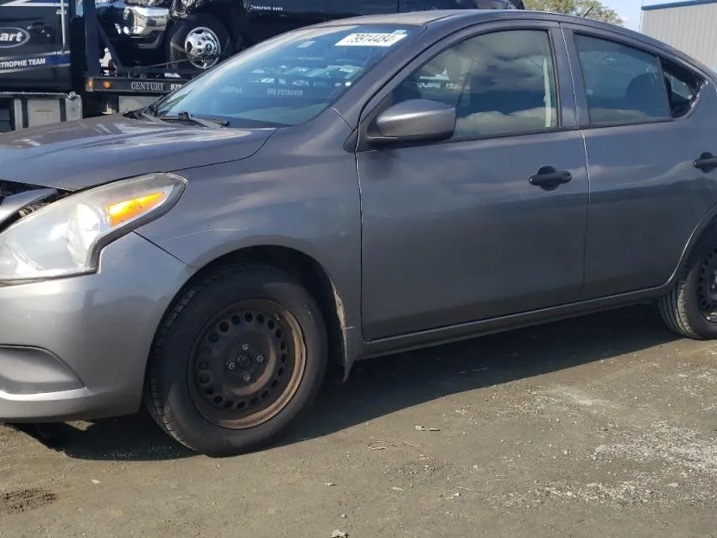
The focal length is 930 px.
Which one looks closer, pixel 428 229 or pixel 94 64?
pixel 428 229

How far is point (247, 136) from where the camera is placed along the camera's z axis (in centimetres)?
367

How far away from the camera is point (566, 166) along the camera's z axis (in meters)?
4.41

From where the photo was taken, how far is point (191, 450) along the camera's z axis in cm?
364

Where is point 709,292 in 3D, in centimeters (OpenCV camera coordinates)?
(201, 13, 531)

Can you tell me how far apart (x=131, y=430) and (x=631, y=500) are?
6.52ft

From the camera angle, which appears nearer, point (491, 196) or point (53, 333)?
point (53, 333)

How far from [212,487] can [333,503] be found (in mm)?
447

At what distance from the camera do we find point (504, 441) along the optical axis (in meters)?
3.84

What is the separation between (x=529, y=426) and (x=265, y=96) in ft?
6.20

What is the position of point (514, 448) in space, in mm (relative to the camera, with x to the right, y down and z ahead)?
(636, 733, 3782)

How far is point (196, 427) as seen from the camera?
347 cm

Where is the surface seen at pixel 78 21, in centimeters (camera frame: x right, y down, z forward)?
(-334, -296, 1102)

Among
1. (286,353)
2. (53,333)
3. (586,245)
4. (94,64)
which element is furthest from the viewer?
(94,64)

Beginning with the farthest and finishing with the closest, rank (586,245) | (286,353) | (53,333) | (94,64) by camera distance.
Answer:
(94,64) > (586,245) > (286,353) > (53,333)

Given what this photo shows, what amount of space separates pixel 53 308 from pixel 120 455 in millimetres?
748

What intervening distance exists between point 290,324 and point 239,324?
22 centimetres

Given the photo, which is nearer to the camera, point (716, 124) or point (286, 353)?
point (286, 353)

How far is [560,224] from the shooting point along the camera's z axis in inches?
173

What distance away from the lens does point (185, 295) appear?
11.1 feet

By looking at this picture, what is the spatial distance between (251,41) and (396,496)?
9.85m

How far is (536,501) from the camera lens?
3345 mm

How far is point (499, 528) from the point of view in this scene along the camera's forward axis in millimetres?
3147
